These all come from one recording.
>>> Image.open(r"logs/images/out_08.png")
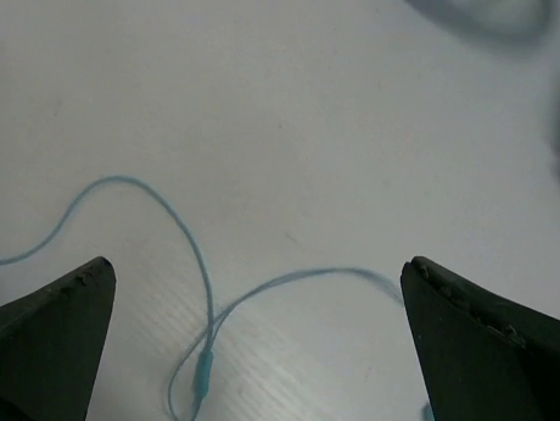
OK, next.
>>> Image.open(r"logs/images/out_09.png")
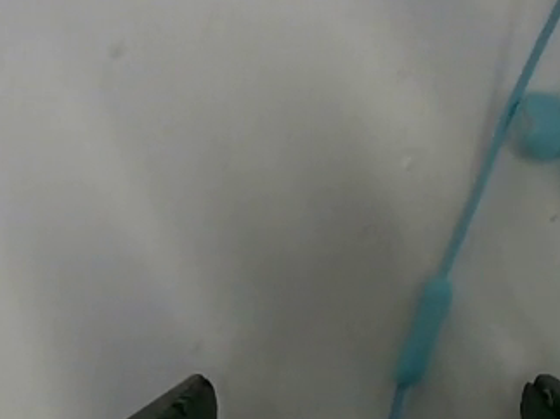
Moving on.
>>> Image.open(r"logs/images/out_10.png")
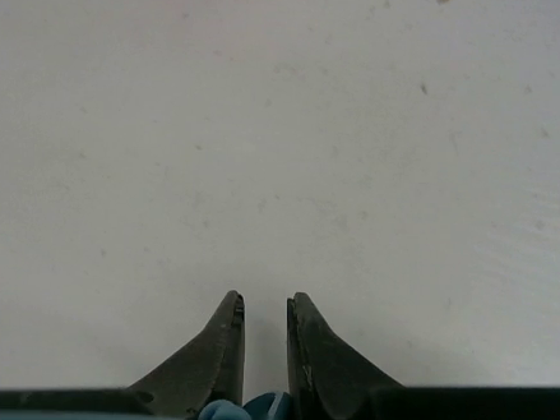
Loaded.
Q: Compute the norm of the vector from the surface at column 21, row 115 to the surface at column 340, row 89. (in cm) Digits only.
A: 17.3
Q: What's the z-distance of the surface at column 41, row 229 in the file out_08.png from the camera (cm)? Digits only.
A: 27.2
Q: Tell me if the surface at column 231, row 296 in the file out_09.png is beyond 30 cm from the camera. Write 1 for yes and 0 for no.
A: 0
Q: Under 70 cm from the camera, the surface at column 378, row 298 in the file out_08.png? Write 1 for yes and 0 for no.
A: 1
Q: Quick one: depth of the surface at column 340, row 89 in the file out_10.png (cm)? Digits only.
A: 22.1
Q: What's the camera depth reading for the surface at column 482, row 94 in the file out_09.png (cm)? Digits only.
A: 15.6
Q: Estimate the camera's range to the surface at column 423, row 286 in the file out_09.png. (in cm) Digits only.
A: 15.2
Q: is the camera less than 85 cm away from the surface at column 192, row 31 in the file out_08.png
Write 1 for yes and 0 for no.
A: 1
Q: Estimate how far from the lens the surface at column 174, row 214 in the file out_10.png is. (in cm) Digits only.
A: 21.8
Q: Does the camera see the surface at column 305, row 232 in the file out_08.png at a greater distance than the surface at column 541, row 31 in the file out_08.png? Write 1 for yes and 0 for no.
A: 0
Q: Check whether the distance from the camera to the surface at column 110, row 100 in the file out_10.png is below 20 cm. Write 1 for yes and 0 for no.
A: 0
